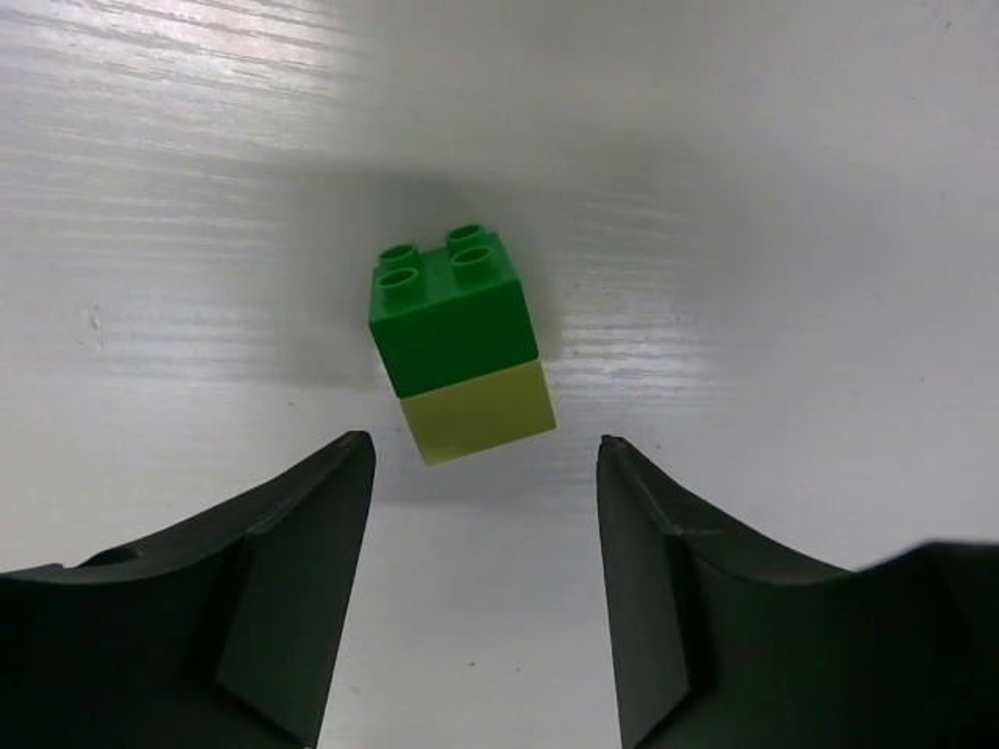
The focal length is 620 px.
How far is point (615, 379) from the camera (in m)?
0.17
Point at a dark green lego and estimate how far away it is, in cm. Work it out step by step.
Position in the image: (448, 319)
Edges: (372, 331), (520, 286)
Span in pixels = √((520 - 372)² + (331 - 286)²) = 155 px
True span ≈ 3.1 cm
Depth = focal length · true span / span in pixels = 620 · 3.1 / 155 = 12.4 cm
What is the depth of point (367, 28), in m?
0.12
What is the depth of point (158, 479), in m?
0.17
